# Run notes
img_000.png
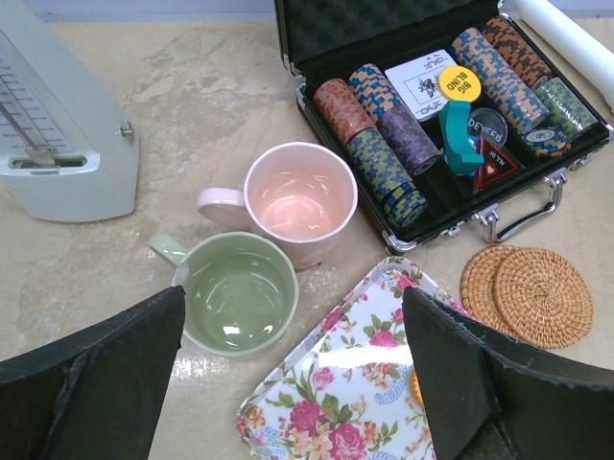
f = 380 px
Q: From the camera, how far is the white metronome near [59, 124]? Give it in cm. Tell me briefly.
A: Depth: 27.2 centimetres.
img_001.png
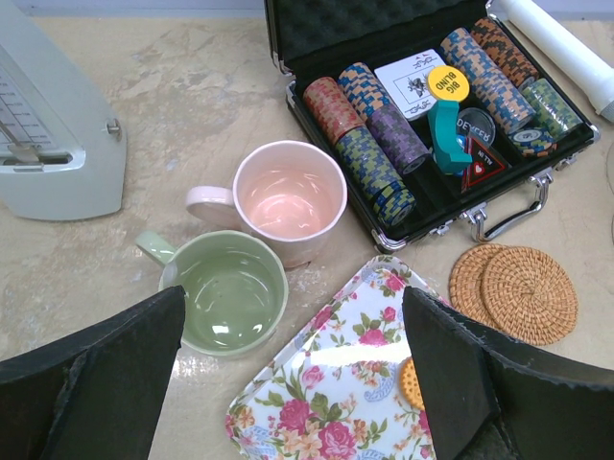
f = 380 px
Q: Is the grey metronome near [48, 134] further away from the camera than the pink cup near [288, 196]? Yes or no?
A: No
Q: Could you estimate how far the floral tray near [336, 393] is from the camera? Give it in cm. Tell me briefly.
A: Maybe 32.0 centimetres.
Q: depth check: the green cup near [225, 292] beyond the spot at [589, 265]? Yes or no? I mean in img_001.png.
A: No
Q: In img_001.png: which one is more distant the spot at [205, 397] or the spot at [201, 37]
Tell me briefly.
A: Looks like the spot at [201, 37].
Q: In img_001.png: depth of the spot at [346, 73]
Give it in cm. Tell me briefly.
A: I'd say 39.4 centimetres.
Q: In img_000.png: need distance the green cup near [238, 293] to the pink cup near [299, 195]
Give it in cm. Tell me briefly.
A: 11.0 centimetres or so.
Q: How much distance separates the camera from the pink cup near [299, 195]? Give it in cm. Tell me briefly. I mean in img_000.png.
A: I'd estimate 36.7 centimetres.
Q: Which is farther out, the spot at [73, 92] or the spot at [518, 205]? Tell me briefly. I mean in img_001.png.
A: Looks like the spot at [518, 205].
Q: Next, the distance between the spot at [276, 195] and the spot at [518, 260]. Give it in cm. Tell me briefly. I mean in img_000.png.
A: Close to 24.7 centimetres.
